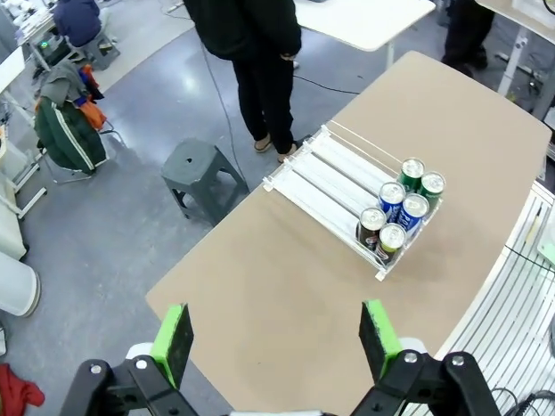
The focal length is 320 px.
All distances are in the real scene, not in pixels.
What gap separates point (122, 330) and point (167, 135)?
1.417m

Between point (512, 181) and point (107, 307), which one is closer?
point (512, 181)

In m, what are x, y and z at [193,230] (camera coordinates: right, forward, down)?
(-0.494, 1.846, 0.131)

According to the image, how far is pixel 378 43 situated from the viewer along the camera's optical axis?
3.482ft

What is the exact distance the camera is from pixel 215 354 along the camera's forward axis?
65.5 cm

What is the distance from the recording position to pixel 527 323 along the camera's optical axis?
0.644 metres

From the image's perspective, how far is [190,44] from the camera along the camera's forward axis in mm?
2874

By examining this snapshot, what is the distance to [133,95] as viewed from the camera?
8.697 feet

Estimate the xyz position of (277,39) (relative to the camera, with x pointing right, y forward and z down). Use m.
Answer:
(0.000, 1.111, -0.643)

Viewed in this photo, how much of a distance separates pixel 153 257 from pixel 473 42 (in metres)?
2.560

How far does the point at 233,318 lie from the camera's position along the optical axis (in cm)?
68.8

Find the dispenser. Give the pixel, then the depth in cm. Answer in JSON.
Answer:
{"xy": [322, 175], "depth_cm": 81.8}

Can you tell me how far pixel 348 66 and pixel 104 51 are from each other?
9.309 feet

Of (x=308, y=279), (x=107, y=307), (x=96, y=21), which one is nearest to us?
(x=308, y=279)

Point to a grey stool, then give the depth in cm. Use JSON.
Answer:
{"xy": [195, 175], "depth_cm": 150.3}

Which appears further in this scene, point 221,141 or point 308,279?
point 221,141

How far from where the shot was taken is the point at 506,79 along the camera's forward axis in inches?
57.95

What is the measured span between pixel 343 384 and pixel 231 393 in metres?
0.240

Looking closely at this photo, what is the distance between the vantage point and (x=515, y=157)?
2.424 feet
